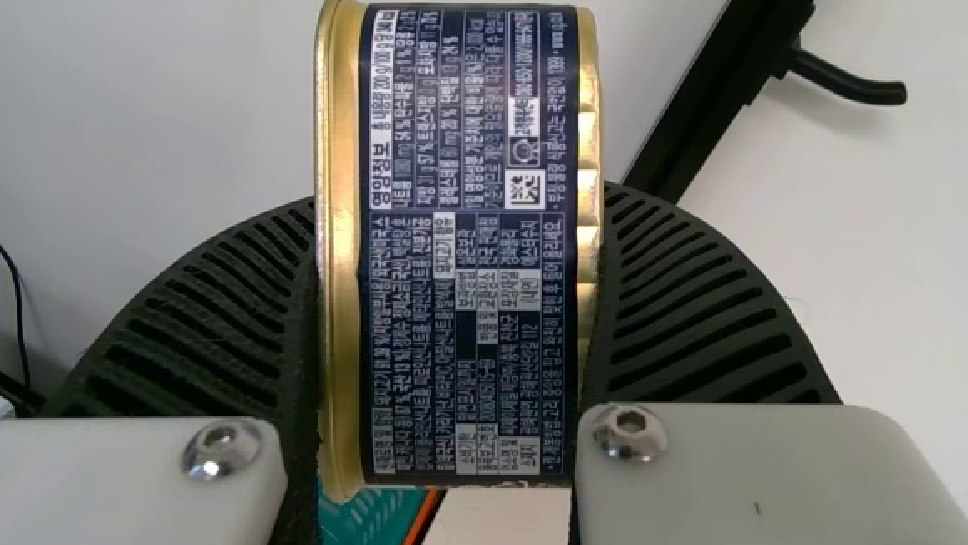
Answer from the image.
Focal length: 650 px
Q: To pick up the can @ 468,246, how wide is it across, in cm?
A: 4.6
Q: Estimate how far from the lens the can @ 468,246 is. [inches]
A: 4.1
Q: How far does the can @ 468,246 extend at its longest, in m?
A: 0.080
